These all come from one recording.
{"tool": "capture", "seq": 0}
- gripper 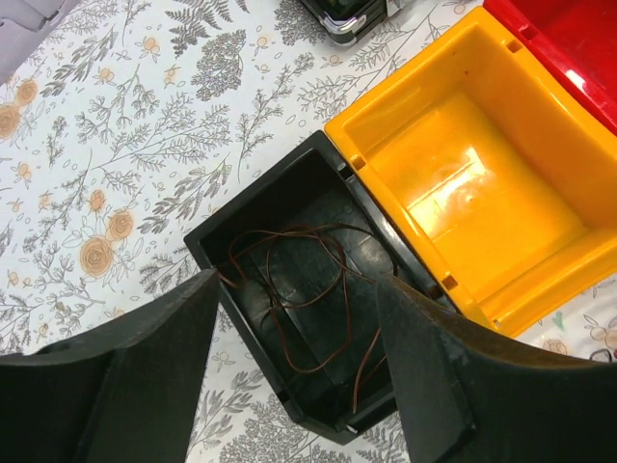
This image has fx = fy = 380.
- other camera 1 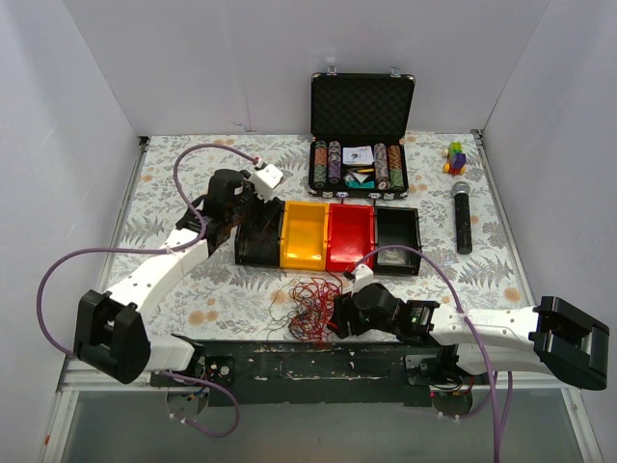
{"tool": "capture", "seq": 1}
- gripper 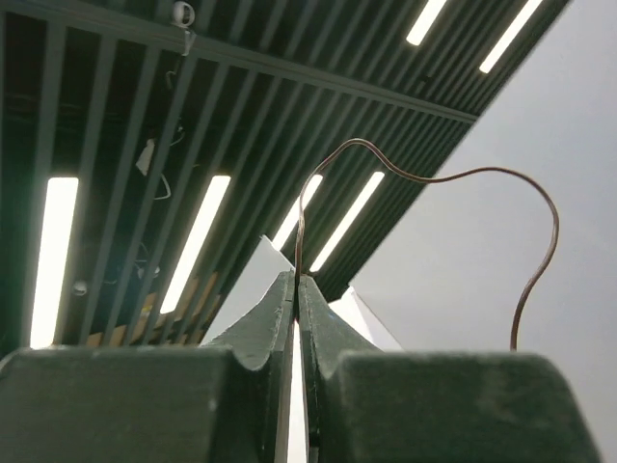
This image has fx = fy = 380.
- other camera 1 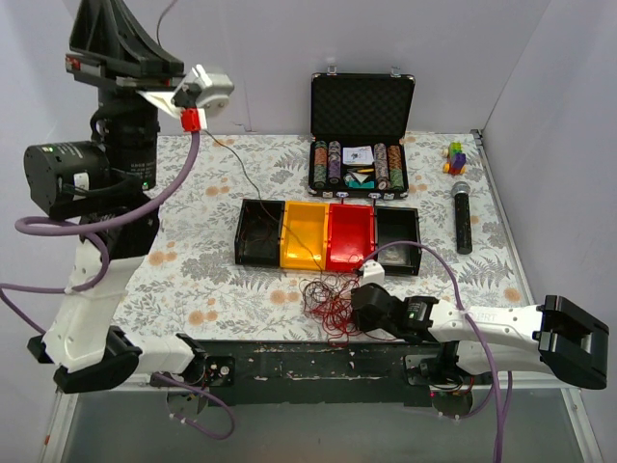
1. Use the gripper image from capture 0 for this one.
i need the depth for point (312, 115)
32.7 centimeters.
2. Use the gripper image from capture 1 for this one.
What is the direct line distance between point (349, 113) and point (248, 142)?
68.5 centimeters.
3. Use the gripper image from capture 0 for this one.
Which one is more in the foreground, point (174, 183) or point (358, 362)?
Point (358, 362).
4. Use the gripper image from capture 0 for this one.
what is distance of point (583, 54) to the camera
27.5 centimeters.
